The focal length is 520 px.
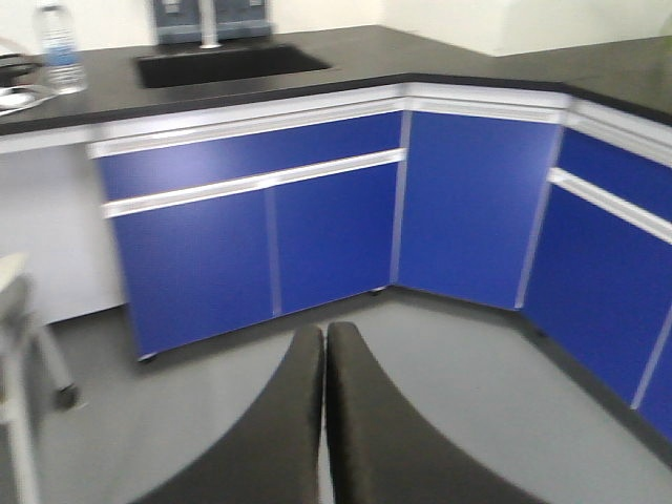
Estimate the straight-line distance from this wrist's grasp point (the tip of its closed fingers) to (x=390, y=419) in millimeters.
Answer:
43

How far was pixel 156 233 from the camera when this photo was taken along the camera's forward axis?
1280 mm

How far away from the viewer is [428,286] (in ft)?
5.396

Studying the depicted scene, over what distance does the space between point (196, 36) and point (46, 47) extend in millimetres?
660

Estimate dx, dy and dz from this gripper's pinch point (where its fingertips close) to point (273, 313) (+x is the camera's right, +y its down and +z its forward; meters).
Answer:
(-0.153, 0.227, 1.446)

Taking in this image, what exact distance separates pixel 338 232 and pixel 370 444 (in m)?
1.430

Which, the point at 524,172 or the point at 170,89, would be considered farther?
the point at 524,172

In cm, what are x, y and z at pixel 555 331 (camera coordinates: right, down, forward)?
(63.7, 28.2, 143.0)

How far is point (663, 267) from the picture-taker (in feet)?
3.581

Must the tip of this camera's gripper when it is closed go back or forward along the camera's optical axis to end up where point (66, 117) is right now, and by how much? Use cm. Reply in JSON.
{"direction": "forward", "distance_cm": 94.7}

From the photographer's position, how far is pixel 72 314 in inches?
66.10

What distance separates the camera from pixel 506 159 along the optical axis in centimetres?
135.2

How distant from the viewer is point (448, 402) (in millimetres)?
1391

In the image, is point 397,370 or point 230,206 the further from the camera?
point 397,370

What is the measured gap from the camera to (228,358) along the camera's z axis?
1528mm

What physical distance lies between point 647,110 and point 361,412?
1.173 m

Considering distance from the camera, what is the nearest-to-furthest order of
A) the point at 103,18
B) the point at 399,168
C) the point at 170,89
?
the point at 170,89 → the point at 399,168 → the point at 103,18

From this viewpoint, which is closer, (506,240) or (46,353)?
(46,353)

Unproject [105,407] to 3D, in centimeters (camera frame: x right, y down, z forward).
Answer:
(-57.9, 47.6, 138.3)

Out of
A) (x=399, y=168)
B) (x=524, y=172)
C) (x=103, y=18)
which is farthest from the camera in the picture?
(x=103, y=18)

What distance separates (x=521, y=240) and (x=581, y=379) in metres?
0.398

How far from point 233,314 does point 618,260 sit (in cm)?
100.6

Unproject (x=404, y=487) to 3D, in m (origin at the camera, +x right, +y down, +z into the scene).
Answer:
(0.009, 0.030, 0.060)

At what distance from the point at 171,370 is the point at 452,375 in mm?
806

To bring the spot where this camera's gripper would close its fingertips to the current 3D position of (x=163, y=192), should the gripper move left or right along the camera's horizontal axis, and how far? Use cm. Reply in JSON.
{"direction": "left", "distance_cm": 38.3}

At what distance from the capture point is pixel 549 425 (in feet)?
4.169

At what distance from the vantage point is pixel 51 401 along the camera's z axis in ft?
4.628
